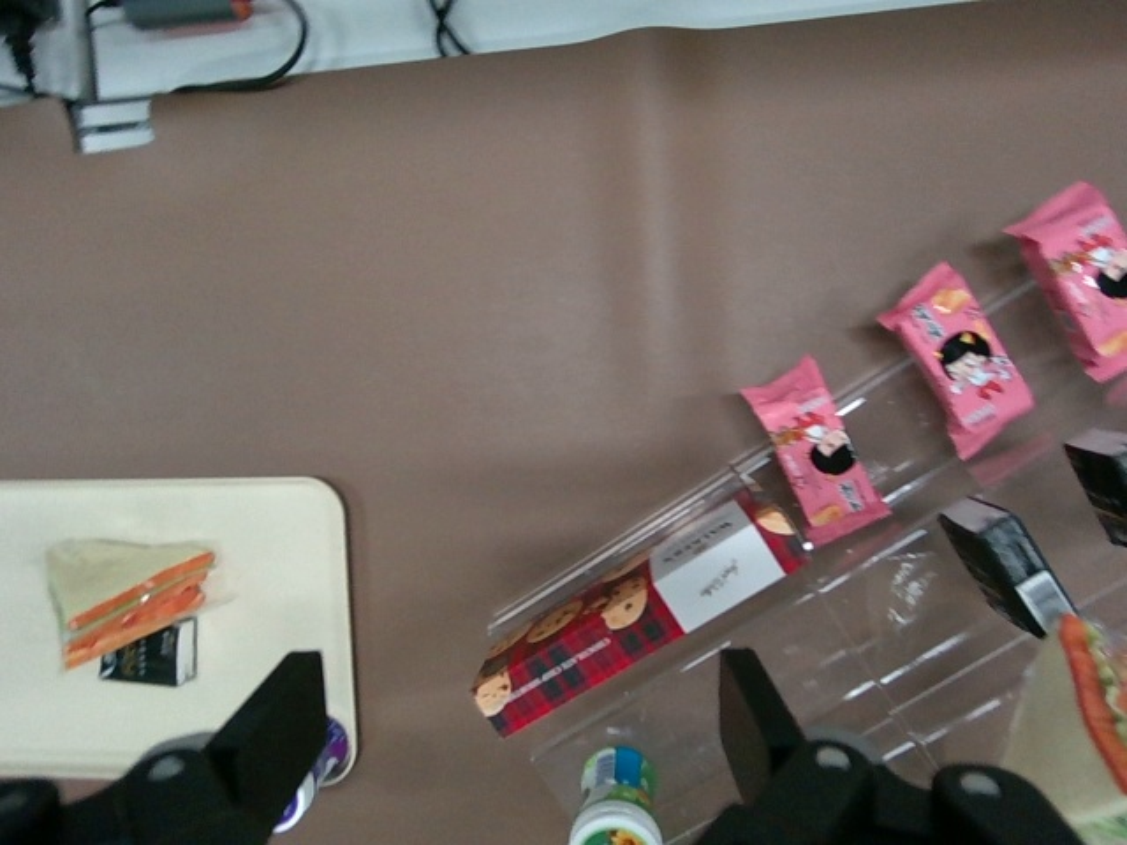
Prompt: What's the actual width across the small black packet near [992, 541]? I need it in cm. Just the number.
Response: 4.1

